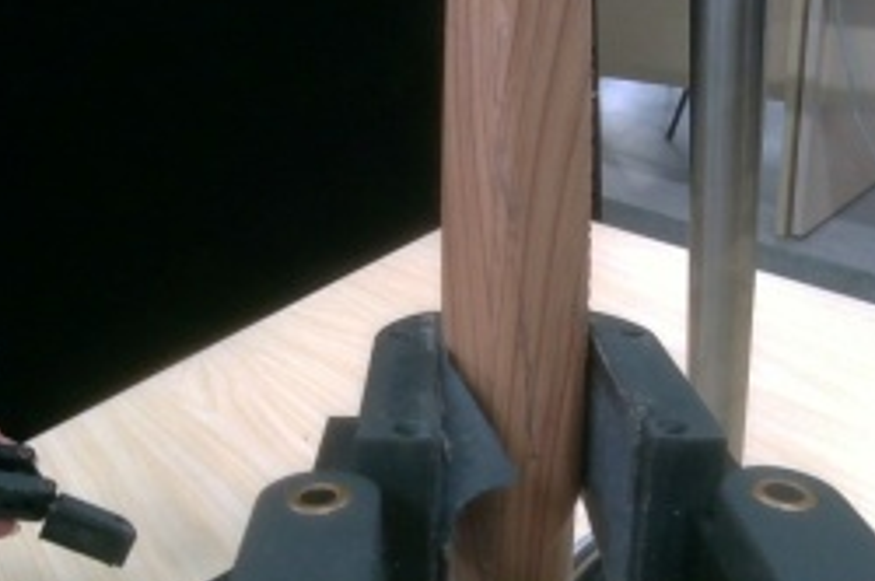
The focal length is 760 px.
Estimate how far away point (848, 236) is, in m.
2.269
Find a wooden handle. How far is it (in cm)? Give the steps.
Pixel: (512, 222)
Endpoints: (443, 263), (590, 266)
Apparent span = √((590 − 443)² + (266 − 263)²) = 147 px
Real span ≈ 1.8 cm
Depth = focal length × real span / apparent span = 760 × 1.8 / 147 = 9.3 cm
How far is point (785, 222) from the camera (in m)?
2.124
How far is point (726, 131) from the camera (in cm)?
20.1
